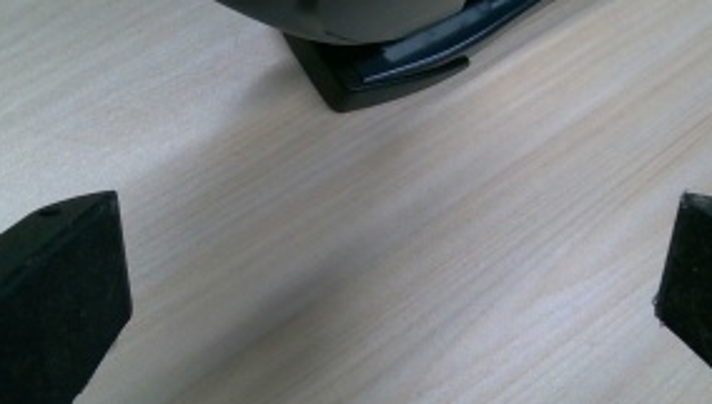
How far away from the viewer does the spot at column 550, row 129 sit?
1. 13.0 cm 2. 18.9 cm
2
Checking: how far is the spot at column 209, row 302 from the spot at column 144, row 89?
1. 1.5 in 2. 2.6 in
2
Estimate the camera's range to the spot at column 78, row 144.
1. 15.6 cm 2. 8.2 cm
1
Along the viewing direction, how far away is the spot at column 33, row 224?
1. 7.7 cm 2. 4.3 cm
1
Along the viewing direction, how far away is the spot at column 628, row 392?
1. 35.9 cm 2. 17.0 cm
2
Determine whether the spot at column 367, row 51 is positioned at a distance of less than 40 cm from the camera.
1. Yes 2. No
1
